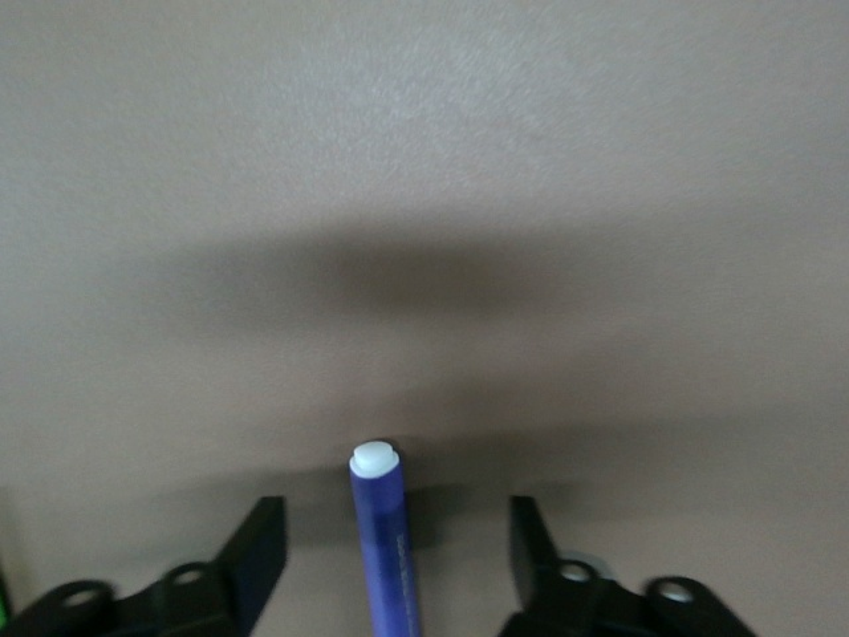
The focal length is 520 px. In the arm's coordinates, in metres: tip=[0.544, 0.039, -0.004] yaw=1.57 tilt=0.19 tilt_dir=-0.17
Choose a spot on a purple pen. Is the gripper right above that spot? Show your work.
Purple pen: at (376, 463)
Where the gripper would land: (396, 518)
Error right in the image ~ -0.005 m
Error up in the image ~ 0.023 m
Image right, in the arm's axes = (cos(yaw), sin(yaw)) = (cos(1.57), sin(1.57)) = (0.001, 1.000)
Image up, in the arm's axes = (-sin(yaw), cos(yaw)) = (-1.000, 0.001)
Move = error right * image right + error up * image up = -0.005 * (0.001, 1.000) + 0.023 * (-1.000, 0.001) = (-0.023, -0.005) m
New position = tip + move = (0.544, 0.039) + (-0.023, -0.005) = (0.521, 0.034) m
Distance to move = sqrt((-0.023)**2 + (-0.005)**2) = 0.024 m
Lined up (within 0.02 m)? 0.024 >= 0.02, so no
